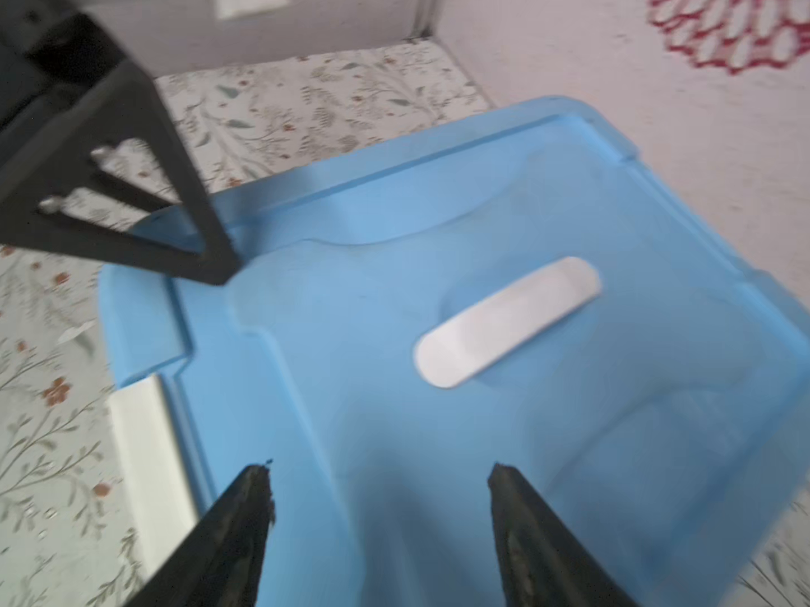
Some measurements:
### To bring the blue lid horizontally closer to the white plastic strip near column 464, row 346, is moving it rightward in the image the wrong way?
Yes.

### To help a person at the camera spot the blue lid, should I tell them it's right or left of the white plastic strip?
Right.

